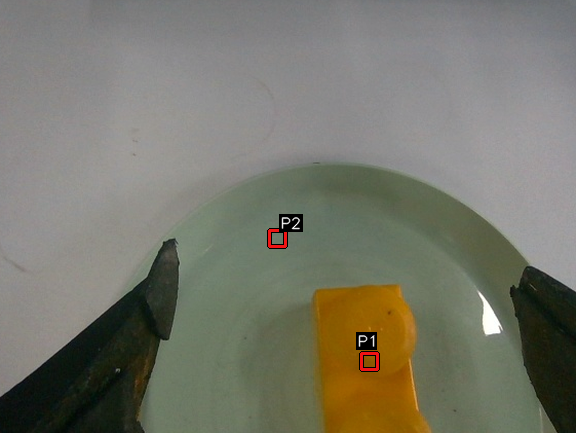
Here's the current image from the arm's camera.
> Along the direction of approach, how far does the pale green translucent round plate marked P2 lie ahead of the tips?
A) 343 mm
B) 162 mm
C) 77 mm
C
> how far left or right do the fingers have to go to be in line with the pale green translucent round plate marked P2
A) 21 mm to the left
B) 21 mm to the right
A
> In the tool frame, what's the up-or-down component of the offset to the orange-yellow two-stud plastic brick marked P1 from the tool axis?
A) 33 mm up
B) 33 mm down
B
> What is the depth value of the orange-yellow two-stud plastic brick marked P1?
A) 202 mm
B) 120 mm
B
